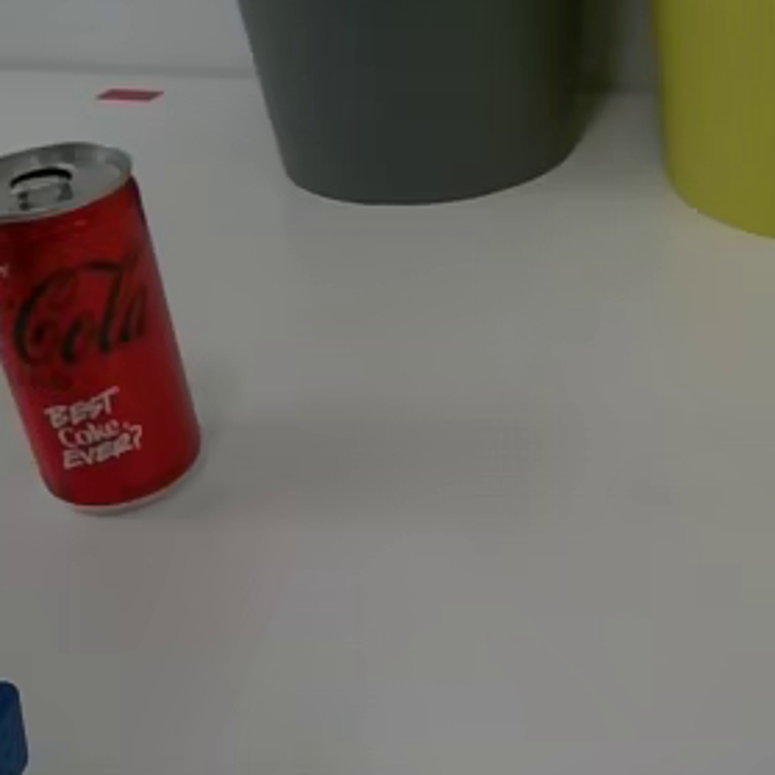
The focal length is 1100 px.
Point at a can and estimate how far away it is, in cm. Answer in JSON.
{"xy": [68, 279], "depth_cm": 29.3}
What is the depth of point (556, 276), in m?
0.446
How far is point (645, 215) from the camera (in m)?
0.489
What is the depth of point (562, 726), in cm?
25.3
